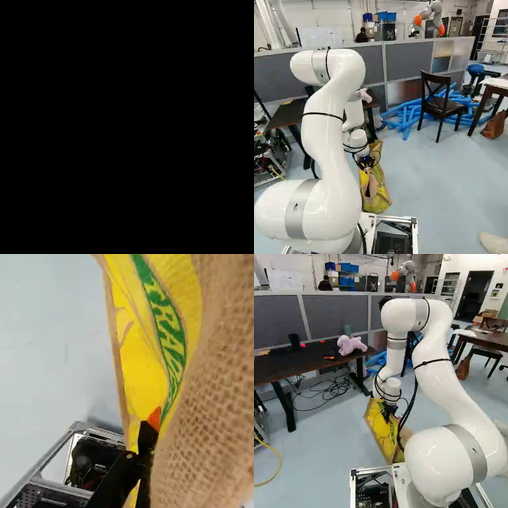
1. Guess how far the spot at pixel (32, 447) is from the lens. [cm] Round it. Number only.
78
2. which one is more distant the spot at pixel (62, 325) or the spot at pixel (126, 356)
spot at pixel (62, 325)
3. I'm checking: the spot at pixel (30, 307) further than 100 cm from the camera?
nope
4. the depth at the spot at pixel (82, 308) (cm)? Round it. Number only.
58
